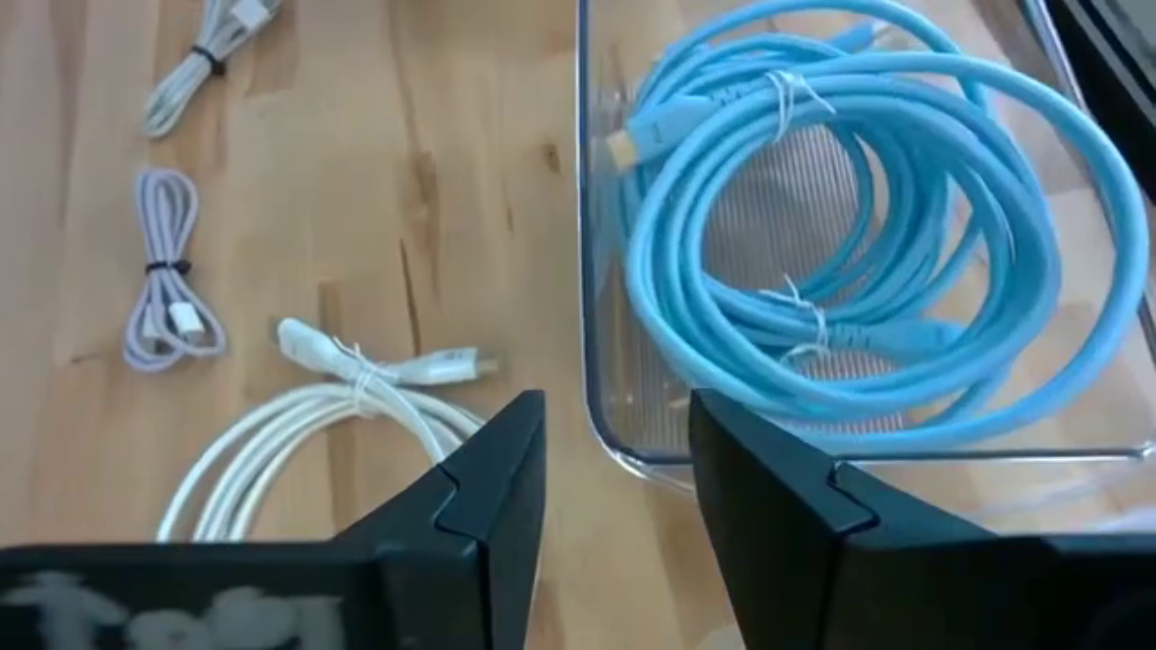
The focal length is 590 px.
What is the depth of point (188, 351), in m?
0.27
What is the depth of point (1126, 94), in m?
0.29
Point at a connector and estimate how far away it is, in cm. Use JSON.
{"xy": [183, 313], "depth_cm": 27.2}
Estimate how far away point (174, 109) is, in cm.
32.4
